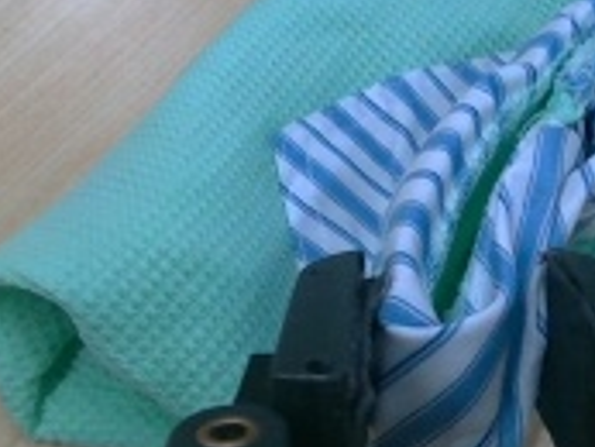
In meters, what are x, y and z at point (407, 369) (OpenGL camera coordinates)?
(0.014, -0.018, -0.089)

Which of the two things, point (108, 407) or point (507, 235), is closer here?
point (507, 235)

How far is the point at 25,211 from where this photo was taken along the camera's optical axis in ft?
0.60

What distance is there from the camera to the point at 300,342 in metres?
0.08

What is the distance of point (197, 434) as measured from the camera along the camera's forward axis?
7.1 cm

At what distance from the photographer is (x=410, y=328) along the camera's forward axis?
0.09 metres

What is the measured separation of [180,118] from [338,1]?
0.165 ft

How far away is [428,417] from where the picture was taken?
91 mm

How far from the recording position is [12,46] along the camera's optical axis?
0.691 ft

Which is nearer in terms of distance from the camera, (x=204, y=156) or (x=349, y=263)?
(x=349, y=263)

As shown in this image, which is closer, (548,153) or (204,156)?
(548,153)

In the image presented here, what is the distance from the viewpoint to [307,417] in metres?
0.07

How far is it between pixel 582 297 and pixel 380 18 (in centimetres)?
11.2

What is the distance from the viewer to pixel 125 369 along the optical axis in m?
0.13

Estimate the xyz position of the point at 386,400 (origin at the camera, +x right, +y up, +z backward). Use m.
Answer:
(0.011, -0.022, -0.091)

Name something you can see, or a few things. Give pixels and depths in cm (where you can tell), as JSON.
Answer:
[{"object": "green waffle-weave towel", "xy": [214, 187], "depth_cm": 14.8}, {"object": "striped cloth", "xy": [493, 201]}]

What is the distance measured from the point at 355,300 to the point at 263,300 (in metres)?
0.06

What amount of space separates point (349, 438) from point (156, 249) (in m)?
0.07
